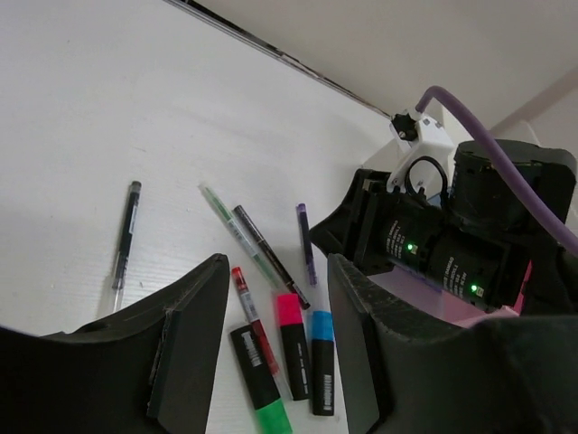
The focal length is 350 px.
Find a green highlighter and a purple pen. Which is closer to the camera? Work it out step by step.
Green highlighter: pixel (272, 416), depth ≈ 31.6 cm
Purple pen: pixel (302, 212), depth ≈ 46.1 cm
Comparison: 31.6 < 46.1
Answer: green highlighter
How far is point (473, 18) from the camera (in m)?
0.61
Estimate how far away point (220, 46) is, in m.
0.53
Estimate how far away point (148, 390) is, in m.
0.07
